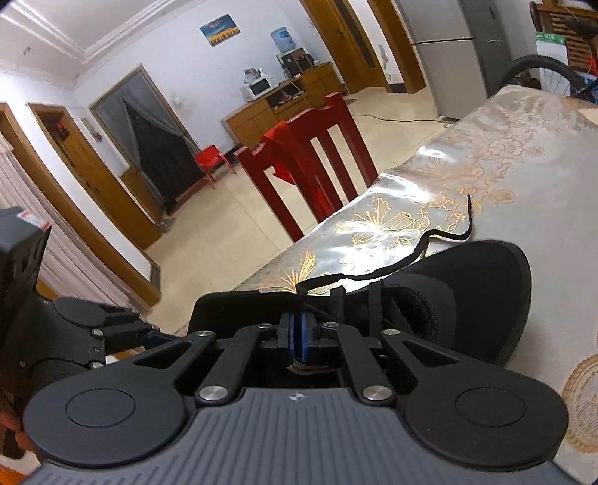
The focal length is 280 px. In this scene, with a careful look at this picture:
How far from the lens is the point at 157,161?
3217 mm

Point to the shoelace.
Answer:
(374,274)

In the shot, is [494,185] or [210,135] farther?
[210,135]

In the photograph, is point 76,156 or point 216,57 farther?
point 216,57

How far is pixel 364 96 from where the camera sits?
314.1 centimetres

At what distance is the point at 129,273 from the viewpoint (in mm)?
1679

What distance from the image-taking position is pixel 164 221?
3.115 metres

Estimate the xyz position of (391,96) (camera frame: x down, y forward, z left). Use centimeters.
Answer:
(-167.1, 272.0, -106.7)

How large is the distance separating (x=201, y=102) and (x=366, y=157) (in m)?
3.237

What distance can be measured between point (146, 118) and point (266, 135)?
3229 mm

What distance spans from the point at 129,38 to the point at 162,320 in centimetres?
353.1

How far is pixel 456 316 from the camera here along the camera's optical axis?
0.117 m

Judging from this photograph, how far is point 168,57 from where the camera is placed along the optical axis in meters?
2.756

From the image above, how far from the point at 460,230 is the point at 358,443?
258 mm

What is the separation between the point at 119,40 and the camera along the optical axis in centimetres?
224.8

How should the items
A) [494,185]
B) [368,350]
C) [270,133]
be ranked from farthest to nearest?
[270,133] > [494,185] > [368,350]

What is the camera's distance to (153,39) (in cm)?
254.8

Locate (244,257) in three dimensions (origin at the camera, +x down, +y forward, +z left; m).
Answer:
(0.088, 1.779, 0.339)
